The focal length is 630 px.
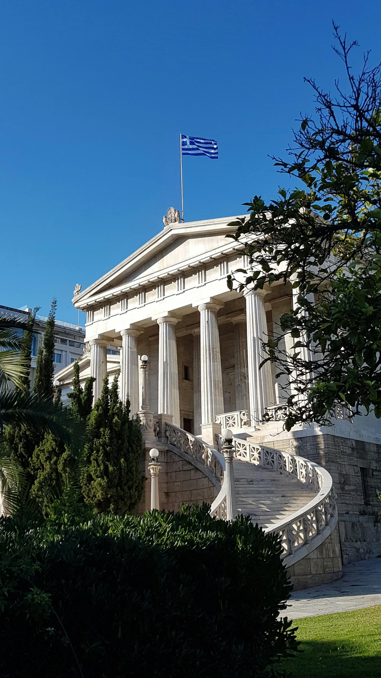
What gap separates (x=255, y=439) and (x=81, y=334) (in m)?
52.7

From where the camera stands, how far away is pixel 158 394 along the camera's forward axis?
37.7m

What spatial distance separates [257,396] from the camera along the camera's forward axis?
29.8 meters

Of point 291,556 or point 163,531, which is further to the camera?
point 291,556

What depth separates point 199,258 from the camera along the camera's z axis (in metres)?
34.0

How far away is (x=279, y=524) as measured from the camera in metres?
17.0

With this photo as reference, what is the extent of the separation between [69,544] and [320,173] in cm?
527

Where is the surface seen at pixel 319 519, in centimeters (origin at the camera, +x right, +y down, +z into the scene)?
(376, 527, 1833)

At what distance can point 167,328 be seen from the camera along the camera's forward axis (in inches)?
1403

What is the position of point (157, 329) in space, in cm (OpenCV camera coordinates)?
(-214, -60, 4009)

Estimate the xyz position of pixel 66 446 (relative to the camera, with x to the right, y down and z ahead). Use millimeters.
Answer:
(-2473, 2145, 12562)

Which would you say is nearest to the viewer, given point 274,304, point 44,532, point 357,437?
point 44,532

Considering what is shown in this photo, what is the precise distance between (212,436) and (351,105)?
21.4 meters

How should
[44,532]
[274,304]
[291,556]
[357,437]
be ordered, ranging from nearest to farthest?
[44,532] → [291,556] → [357,437] → [274,304]

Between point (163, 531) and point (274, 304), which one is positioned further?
point (274, 304)

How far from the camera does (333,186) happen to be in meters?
7.70

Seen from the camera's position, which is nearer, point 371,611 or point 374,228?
point 374,228

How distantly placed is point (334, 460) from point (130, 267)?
699 inches

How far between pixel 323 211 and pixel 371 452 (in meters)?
22.7

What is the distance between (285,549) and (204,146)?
1041 inches

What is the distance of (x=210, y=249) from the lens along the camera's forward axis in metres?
34.0

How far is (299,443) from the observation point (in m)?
27.2

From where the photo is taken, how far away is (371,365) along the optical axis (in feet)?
20.2
